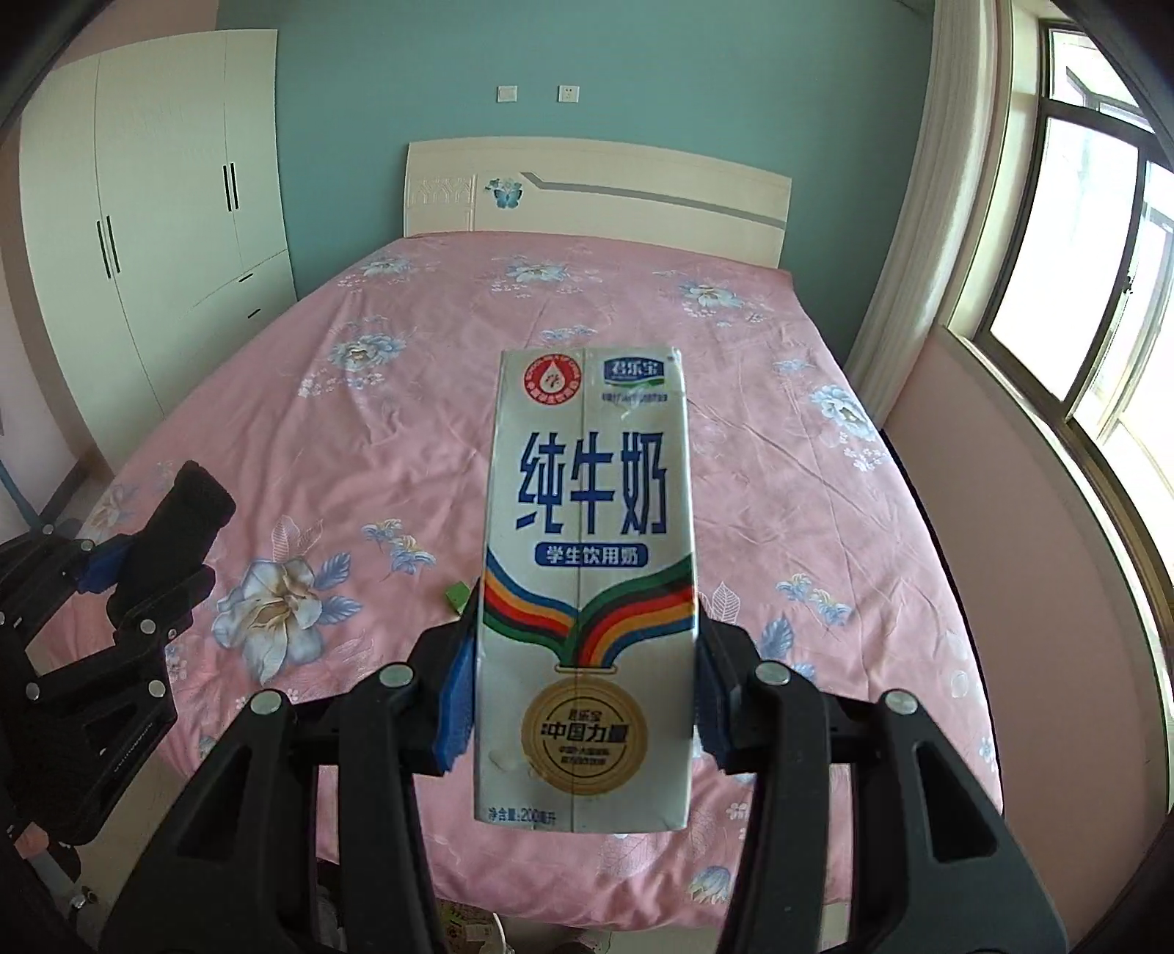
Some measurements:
- The white milk carton — how wide is it in reality? (Unit: cm) A rough figure will do. Number only.
= 5
- Depth reading at the white milk carton? (Unit: cm) A rough figure will do. Number only.
= 10
